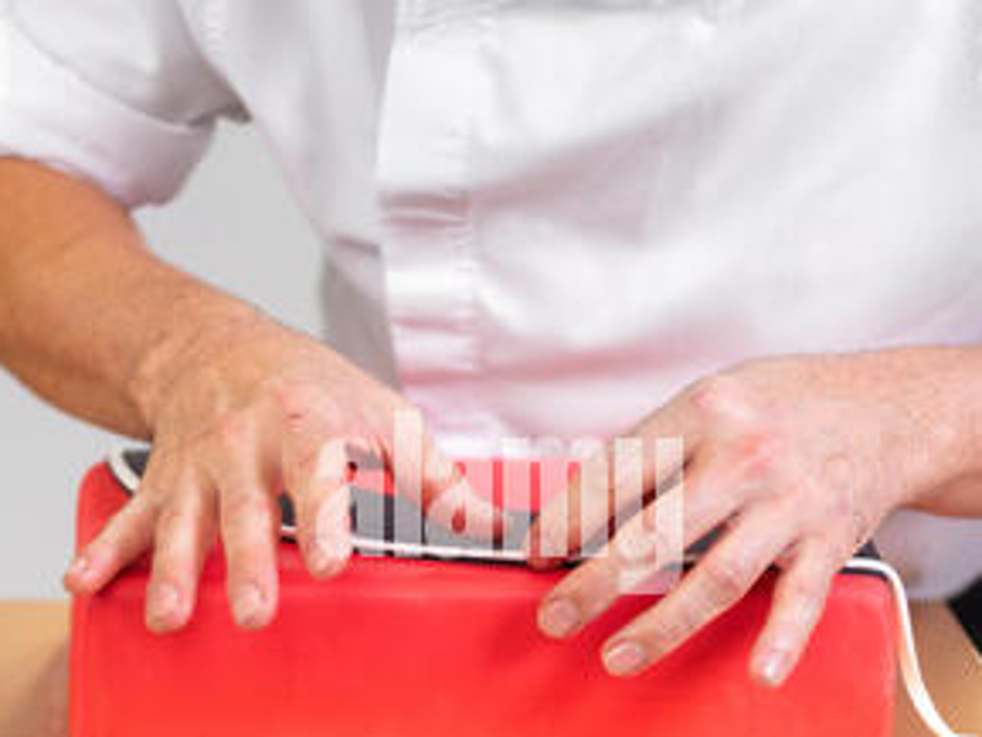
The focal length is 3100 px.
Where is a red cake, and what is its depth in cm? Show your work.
Location: (457, 684)
Edge pixels: (76, 670), (891, 697)
Span in the image = √((891 − 76)² + (697 − 670)²) = 815 px
Real span ≈ 28.4 cm
Distance from the camera = focal length × real span / span in the image = 3100 × 28.4 / 815 = 108.0 cm
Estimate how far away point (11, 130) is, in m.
1.381
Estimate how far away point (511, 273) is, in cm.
129.1
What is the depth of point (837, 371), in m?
1.156
